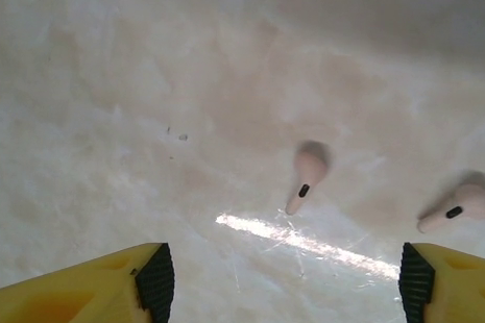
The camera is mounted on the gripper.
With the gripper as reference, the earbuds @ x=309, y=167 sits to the right.
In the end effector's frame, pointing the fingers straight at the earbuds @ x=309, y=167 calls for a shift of 1.2 cm to the right and 4.0 cm down.
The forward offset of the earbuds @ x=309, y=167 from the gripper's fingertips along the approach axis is 9.8 cm.
